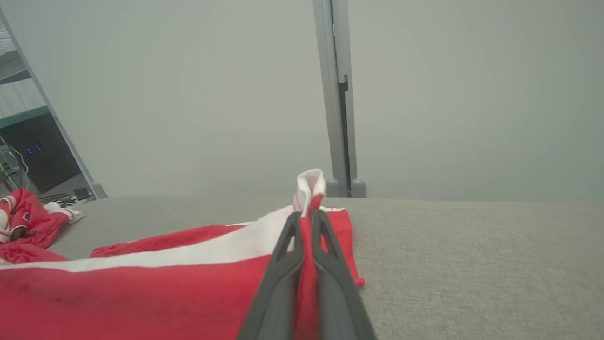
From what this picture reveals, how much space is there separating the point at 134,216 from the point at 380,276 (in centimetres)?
42.6

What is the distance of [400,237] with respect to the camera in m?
0.30

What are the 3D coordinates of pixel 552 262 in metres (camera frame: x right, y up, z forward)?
(0.239, -0.088, 0.239)

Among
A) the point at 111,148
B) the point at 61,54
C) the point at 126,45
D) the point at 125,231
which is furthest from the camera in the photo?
the point at 111,148

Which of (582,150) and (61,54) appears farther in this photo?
(61,54)

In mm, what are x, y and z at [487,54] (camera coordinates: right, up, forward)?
(360, 224, 530)

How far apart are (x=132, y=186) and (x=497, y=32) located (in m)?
1.18

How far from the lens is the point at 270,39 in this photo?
0.64 m

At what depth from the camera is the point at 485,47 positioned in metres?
0.53

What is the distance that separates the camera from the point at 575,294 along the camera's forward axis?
0.673 feet

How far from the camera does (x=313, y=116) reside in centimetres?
69.3

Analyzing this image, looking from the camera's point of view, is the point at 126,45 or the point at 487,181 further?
the point at 126,45

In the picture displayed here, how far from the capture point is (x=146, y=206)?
49.5 cm

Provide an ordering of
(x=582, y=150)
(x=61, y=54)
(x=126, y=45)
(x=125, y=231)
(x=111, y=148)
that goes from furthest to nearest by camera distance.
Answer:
(x=111, y=148) → (x=61, y=54) → (x=126, y=45) → (x=582, y=150) → (x=125, y=231)

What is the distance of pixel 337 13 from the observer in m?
0.58

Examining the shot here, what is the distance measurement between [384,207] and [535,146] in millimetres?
445

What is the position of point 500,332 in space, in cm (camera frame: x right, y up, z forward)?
(15.0, -12.2, 18.6)

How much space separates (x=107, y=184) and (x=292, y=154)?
81.1 centimetres

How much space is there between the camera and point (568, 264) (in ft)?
0.77

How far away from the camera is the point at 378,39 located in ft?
1.89

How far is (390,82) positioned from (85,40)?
0.86 metres

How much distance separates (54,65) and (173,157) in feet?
1.54

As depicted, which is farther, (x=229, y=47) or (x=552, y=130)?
(x=229, y=47)
